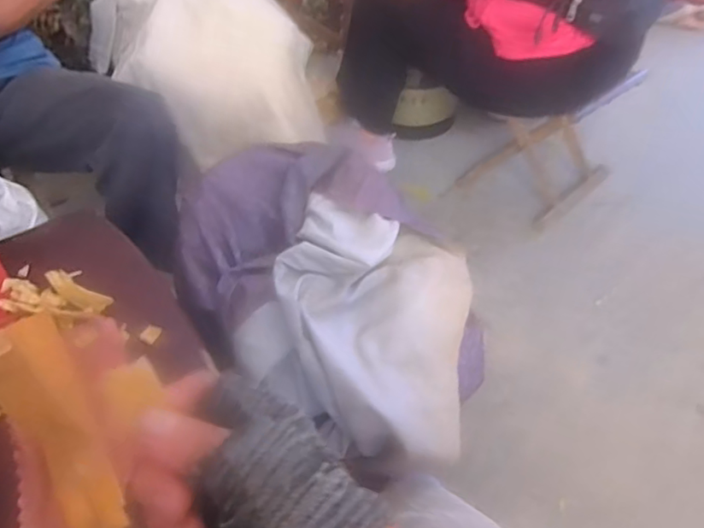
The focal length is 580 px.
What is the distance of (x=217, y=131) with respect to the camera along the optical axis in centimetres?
129.2

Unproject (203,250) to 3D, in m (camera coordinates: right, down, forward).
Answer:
(-0.201, -0.018, 0.782)

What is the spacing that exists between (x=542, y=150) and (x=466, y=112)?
0.500 m

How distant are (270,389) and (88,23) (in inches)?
51.30

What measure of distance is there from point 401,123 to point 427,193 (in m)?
0.212

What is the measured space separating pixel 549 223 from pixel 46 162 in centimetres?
105.7

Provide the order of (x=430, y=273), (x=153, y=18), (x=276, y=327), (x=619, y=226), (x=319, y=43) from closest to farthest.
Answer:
(x=276, y=327) < (x=430, y=273) < (x=153, y=18) < (x=619, y=226) < (x=319, y=43)

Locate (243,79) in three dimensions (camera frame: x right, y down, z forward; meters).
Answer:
(-0.240, -0.409, 1.284)

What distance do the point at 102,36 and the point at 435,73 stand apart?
0.875 meters

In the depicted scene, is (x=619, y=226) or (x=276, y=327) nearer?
(x=276, y=327)

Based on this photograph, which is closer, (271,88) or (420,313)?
(420,313)

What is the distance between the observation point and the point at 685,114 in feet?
5.256

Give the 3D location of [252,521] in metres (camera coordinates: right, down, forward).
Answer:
(-0.036, 0.093, 0.210)

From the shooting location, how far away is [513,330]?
1.193 meters

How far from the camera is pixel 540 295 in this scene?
3.987 feet

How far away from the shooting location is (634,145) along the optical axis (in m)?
1.529

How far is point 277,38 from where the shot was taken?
1.296 meters

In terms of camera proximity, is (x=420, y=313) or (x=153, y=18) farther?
(x=153, y=18)

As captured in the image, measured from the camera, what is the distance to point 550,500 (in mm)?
945

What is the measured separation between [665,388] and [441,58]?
34.58 inches

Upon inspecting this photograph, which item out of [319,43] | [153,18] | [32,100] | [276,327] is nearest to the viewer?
[276,327]

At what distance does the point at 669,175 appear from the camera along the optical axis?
1.495 metres

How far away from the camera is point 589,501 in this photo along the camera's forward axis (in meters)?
0.924
